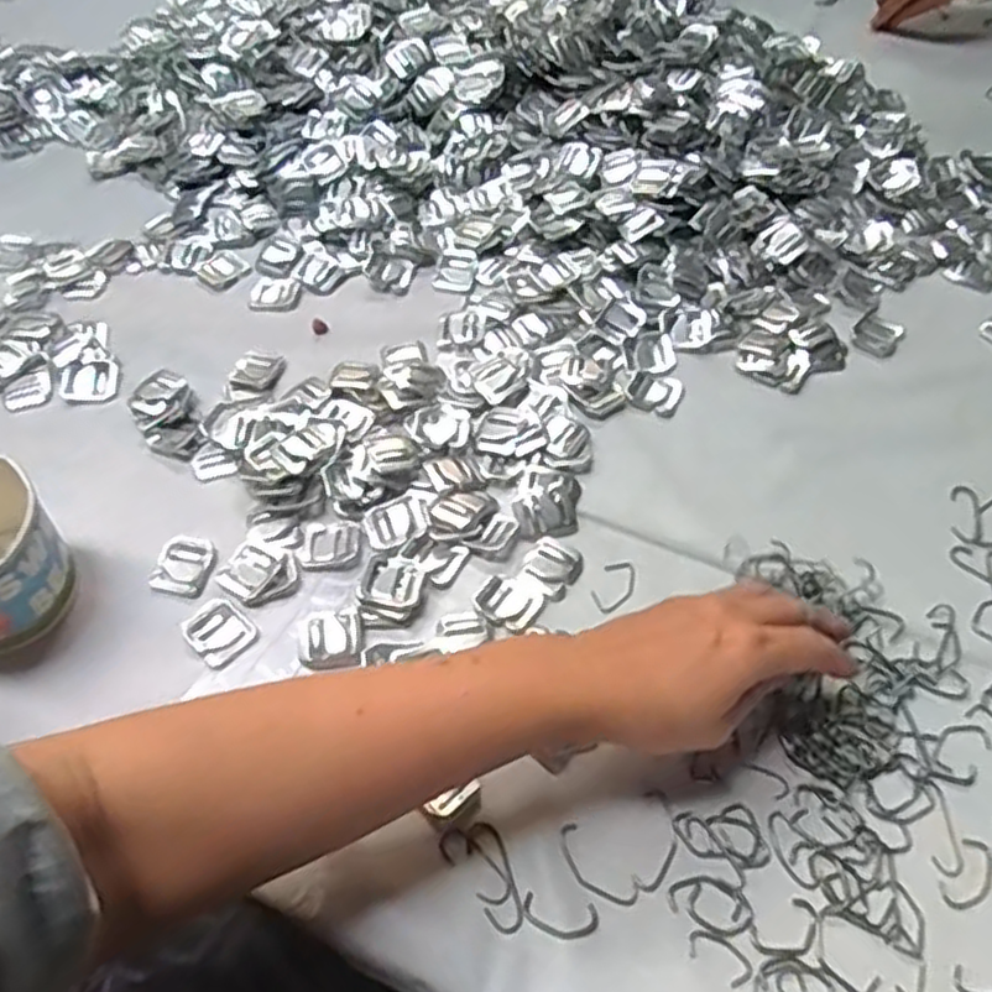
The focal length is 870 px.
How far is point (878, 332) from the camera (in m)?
0.603
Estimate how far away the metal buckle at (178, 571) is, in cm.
50.9
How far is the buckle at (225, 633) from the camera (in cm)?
48.5
